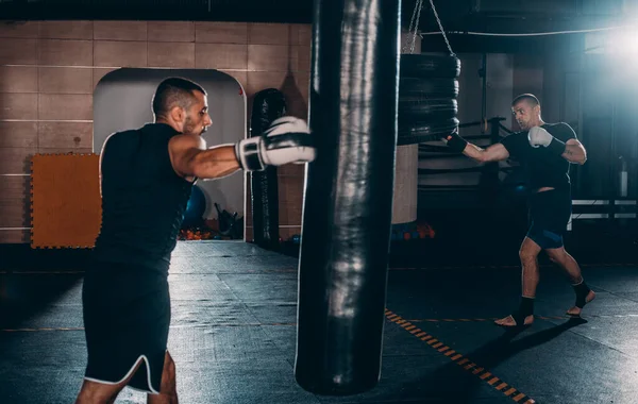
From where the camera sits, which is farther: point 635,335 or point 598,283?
point 598,283

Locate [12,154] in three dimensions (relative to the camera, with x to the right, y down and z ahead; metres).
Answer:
(-5.79, -0.89, 14.22)

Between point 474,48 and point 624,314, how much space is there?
9.53m

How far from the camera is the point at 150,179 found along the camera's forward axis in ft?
11.1

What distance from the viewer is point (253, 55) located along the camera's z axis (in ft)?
48.6

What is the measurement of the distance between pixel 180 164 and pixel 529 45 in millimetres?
14213

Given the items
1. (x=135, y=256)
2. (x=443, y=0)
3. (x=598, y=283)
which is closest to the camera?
(x=135, y=256)

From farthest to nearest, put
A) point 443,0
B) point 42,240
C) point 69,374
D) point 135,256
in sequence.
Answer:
point 443,0 → point 42,240 → point 69,374 → point 135,256

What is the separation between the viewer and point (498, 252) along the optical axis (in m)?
13.1

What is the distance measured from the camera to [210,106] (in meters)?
17.9

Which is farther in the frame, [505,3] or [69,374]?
[505,3]

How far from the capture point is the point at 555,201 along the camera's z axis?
7219 mm

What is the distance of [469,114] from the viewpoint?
68.3ft

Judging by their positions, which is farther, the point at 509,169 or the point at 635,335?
the point at 509,169

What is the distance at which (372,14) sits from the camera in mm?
3615

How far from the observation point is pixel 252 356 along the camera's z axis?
6.08 meters

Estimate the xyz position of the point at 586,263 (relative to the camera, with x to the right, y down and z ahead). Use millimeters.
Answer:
(4198, 960, 11836)

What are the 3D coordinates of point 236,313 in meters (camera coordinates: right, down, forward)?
(-0.86, 1.16, 7.89)

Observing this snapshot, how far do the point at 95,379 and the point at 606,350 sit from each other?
179 inches

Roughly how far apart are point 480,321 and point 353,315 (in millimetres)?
4086

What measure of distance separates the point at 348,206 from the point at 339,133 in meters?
0.35

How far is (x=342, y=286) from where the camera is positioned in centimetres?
367

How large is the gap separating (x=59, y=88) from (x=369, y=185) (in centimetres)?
1207
